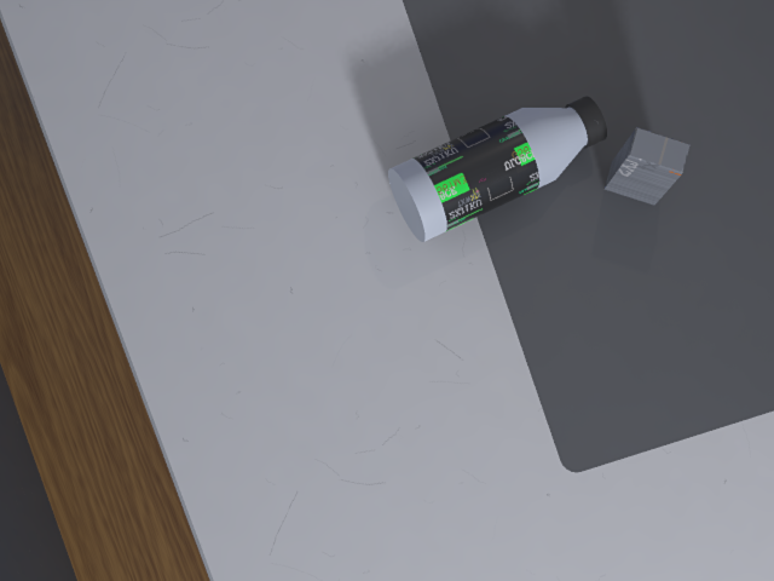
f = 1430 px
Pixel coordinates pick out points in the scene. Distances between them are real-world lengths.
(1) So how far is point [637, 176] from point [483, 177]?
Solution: around 97 mm
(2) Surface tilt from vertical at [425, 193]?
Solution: around 82 deg
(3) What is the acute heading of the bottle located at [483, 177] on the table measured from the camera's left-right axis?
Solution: around 27 deg
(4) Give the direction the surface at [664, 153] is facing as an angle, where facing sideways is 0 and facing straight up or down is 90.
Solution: around 90 deg
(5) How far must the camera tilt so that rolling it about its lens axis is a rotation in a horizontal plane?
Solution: around 14 deg
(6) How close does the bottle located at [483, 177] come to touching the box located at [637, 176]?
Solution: around 11 mm
